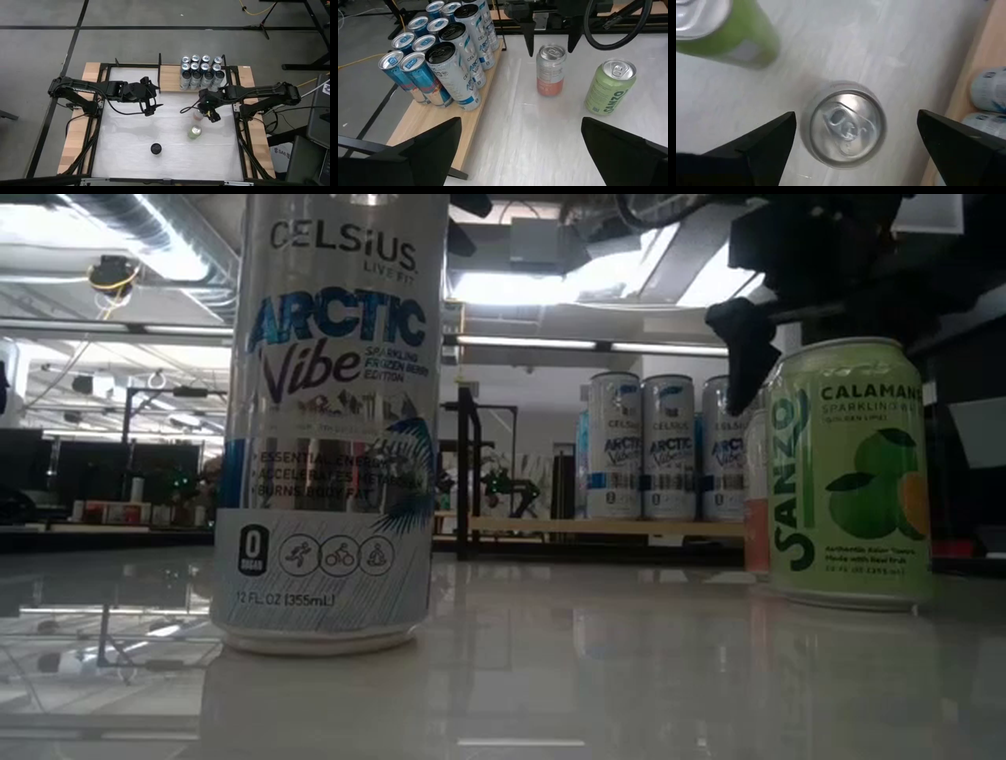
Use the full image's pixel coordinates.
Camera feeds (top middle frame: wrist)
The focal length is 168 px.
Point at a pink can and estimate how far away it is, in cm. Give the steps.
Pixel: (551, 70)
Endpoints: (536, 69), (562, 69)
Span in pixels = 562 - 536 = 26 px
Actual span ≈ 5.4 cm
Distance from the camera = focal length · actual span / span in pixels = 168 · 5.4 / 26 = 34.9 cm
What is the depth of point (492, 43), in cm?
46.1
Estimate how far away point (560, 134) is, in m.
0.363
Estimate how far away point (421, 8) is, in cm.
284.5
